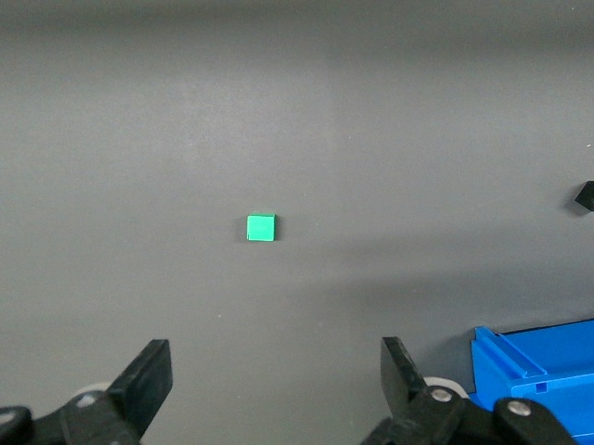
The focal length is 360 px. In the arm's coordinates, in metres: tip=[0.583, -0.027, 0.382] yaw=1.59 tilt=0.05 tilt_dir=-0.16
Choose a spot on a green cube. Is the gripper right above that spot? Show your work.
Green cube: at (261, 222)
Where the gripper would land: (295, 234)
Gap right in the image ≈ -0.050 m
Gap up in the image ≈ 0.019 m
Image right, in the arm's axes = (cos(yaw), sin(yaw)) = (cos(1.59), sin(1.59)) = (-0.019, 1.000)
Image up, in the arm's axes = (-sin(yaw), cos(yaw)) = (-1.000, -0.019)
Move = gap right × image right + gap up × image up = -0.050 × (-0.019, 1.000) + 0.019 × (-1.000, -0.019) = (-0.018, -0.050) m
Target = tip + move = (0.583, -0.027) + (-0.018, -0.050) = (0.565, -0.077) m
Length of the move = √((-0.018)² + (-0.050)²) = 0.053 m
Lined up (within 0.02 m)? 0.053 ≥ 0.02, so no
